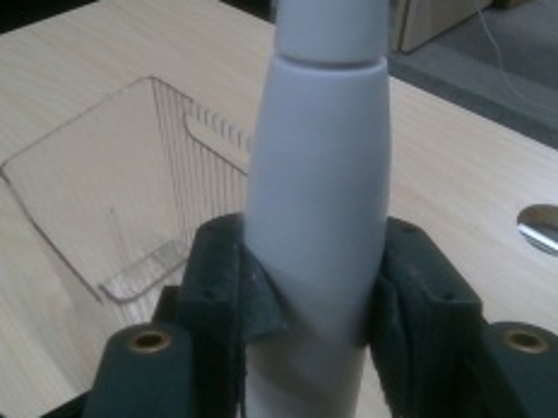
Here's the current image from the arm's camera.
What depth does the camera see the spot at (x=280, y=142) at (m)?
Answer:
The spot at (x=280, y=142) is at a depth of 0.080 m.
So how far away from us is the spot at (x=316, y=272) in this picture (m)?
Answer:
The distance from the camera to the spot at (x=316, y=272) is 0.085 m.
Check whether the spot at (x=191, y=195) lies at a greater depth than the spot at (x=337, y=251). Answer yes or no.
Answer:
yes
Distance of the spot at (x=386, y=320) relative to the spot at (x=280, y=142) (m)?
Answer:
Straight-line distance, the spot at (x=280, y=142) to the spot at (x=386, y=320): 0.035 m.
What's the distance from my viewpoint to the spot at (x=301, y=152) (m)?
Answer:
The spot at (x=301, y=152) has a depth from the camera of 0.079 m.
How distant is the spot at (x=321, y=361) from the spot at (x=301, y=152) (m)?
Answer:
Going straight from the spot at (x=301, y=152) to the spot at (x=321, y=361) covers 0.039 m.
